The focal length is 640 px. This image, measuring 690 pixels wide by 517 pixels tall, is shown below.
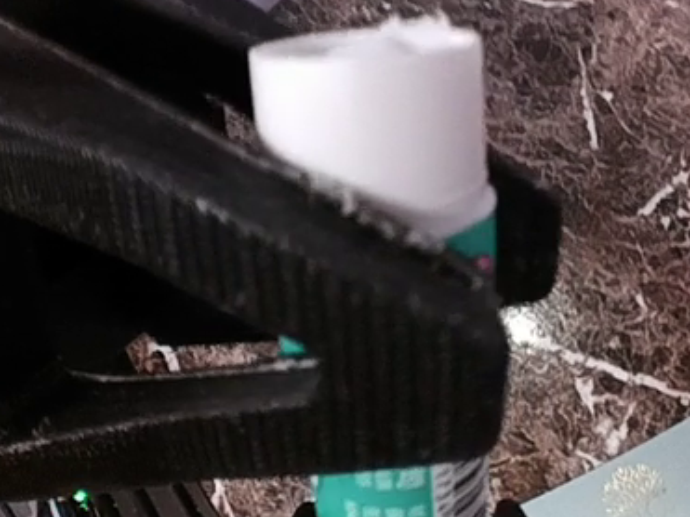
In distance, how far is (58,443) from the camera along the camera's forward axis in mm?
65

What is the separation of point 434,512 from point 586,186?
0.320m

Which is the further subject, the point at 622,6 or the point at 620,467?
the point at 622,6

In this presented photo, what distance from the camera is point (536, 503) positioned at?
28.7 centimetres

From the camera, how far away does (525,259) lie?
0.248 feet

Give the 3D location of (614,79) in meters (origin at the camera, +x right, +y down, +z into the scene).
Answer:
(0.172, -0.114, 0.372)

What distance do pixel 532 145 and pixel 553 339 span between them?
0.127m

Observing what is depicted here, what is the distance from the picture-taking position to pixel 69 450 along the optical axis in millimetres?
65

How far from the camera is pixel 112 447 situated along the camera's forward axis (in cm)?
6.4

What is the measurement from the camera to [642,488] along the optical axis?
26.5cm

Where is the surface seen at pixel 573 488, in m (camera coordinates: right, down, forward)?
(0.108, 0.113, 0.282)

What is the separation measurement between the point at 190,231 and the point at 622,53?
1.326 ft

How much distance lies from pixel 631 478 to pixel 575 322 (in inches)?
3.49

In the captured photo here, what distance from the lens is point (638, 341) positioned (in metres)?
0.299

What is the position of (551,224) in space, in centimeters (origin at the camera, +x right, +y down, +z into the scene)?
(2.5, -0.4, 7.4)

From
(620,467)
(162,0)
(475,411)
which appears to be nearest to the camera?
(475,411)

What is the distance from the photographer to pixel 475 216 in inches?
2.25

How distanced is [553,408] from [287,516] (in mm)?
161

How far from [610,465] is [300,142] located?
0.926 ft

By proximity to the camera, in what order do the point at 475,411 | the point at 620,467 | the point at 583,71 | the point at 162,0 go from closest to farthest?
the point at 475,411 → the point at 162,0 → the point at 620,467 → the point at 583,71

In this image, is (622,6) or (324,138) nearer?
(324,138)

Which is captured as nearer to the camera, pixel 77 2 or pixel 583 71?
pixel 77 2

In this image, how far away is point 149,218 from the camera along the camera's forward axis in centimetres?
4.9
